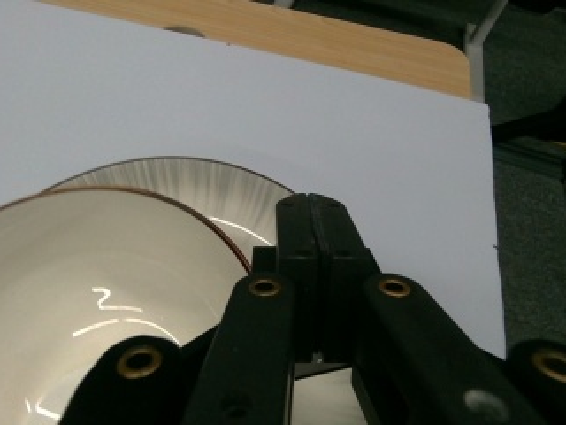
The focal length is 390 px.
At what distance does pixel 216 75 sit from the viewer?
27.1cm

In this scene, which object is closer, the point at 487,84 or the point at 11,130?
the point at 11,130

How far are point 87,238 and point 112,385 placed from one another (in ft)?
0.30

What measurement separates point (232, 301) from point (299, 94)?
222 mm

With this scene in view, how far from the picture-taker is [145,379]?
55 mm

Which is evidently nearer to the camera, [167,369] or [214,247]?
[167,369]

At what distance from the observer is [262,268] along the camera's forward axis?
0.09m

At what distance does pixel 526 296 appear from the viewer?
92.2cm

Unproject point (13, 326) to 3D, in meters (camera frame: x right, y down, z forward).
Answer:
(-0.094, 0.040, 0.130)

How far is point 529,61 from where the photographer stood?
4.654ft

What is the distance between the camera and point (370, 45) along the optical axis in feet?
1.11

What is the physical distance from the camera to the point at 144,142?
0.767 feet

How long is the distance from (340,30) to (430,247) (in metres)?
0.23

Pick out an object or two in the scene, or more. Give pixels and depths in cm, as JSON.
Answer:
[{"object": "bowl", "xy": [32, 293], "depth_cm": 13.1}]

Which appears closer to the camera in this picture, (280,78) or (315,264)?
(315,264)

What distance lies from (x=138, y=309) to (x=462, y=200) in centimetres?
19.1

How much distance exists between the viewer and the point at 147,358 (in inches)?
2.40

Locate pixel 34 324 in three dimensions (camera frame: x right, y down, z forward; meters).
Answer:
(-0.090, 0.041, 0.135)
